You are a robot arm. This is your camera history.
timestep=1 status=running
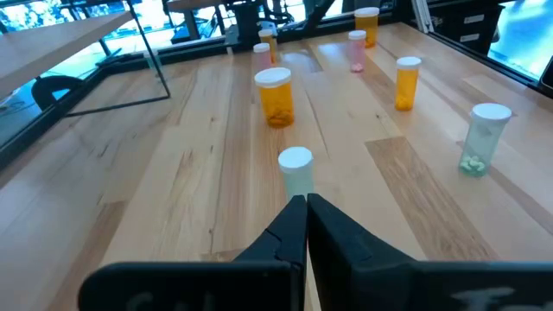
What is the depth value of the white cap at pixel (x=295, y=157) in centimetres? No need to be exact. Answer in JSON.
{"estimate_cm": 22}

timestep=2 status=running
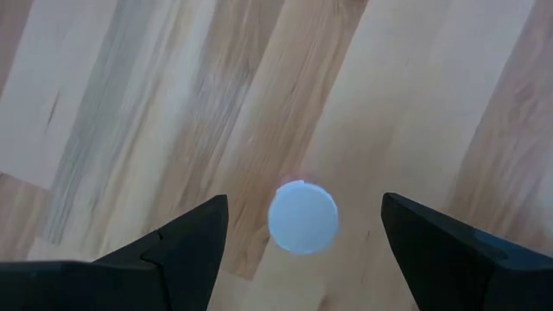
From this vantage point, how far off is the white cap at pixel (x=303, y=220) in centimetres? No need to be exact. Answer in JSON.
{"estimate_cm": 11}

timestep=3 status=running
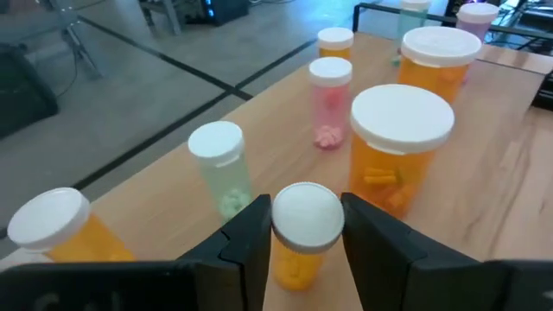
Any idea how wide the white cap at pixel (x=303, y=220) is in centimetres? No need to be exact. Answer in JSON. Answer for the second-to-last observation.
{"estimate_cm": 3}

